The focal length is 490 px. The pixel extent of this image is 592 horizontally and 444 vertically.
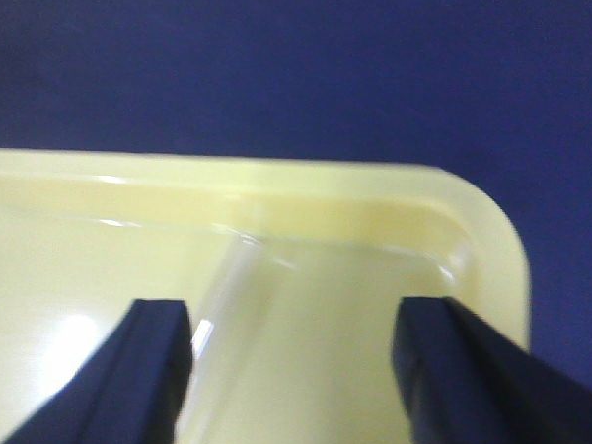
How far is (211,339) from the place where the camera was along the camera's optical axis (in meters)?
0.22

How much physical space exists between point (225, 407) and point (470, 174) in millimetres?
141

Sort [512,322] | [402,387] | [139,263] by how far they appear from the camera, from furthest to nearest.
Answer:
[139,263]
[512,322]
[402,387]

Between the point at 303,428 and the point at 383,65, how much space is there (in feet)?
0.55

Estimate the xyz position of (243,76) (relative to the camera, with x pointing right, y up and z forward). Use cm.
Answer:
(-2.9, 8.0, 26.5)

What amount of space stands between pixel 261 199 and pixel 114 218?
9.8cm

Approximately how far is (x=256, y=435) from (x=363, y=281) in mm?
75

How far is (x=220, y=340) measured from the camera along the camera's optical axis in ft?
0.71

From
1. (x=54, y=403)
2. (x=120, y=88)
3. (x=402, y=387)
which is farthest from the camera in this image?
(x=120, y=88)

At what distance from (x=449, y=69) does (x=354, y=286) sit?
109mm

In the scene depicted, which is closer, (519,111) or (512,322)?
(512,322)

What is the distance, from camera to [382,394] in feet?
0.62

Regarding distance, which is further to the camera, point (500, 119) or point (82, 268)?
point (82, 268)

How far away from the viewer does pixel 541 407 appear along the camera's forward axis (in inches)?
2.65

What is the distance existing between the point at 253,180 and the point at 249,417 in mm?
97

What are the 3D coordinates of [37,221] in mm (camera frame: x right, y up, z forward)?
(-147, 0, 278)

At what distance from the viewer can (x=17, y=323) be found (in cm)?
26.1

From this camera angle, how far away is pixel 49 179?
0.794 ft

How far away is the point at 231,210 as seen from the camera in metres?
0.21

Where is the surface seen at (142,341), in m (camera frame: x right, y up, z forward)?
(-0.028, -0.022, 0.089)

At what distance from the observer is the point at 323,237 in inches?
8.24

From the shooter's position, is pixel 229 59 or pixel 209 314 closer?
pixel 209 314

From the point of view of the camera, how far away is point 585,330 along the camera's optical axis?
6.69 inches
